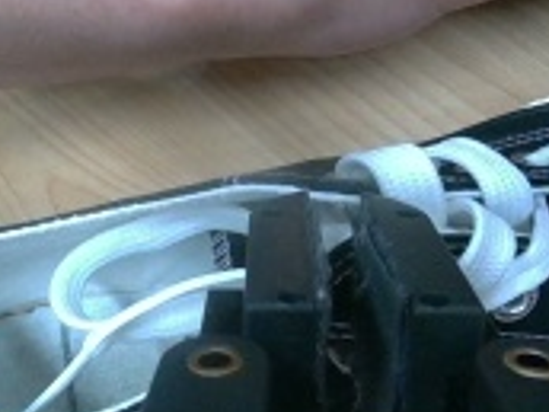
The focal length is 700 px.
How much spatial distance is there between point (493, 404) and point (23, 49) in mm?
129

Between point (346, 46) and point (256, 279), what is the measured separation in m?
0.11

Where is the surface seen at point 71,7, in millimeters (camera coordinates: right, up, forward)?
(-44, 43, 150)

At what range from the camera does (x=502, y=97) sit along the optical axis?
0.719ft

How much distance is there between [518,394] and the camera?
6.5cm

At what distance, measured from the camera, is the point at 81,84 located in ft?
0.73

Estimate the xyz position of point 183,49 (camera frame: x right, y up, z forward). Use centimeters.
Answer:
(-2.2, 3.8, 16.8)

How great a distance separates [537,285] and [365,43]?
0.08 metres

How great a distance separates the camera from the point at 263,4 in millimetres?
163

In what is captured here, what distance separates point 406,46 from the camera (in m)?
0.23

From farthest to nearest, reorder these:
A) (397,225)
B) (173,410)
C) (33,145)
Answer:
(33,145)
(397,225)
(173,410)

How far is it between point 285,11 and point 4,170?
10.3 centimetres

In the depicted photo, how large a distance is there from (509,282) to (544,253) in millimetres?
13

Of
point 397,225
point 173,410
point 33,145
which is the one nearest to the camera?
point 173,410

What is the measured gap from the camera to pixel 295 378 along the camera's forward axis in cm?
7.8

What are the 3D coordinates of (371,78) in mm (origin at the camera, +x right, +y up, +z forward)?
(31, 41, 223)

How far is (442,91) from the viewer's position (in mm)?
221

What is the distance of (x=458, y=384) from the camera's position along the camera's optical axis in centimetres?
7.7

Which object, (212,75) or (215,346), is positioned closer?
(215,346)

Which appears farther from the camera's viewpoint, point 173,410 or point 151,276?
point 151,276

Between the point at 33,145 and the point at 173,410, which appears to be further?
the point at 33,145

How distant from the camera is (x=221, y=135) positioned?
21.6 centimetres

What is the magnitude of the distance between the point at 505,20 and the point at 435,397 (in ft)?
0.60
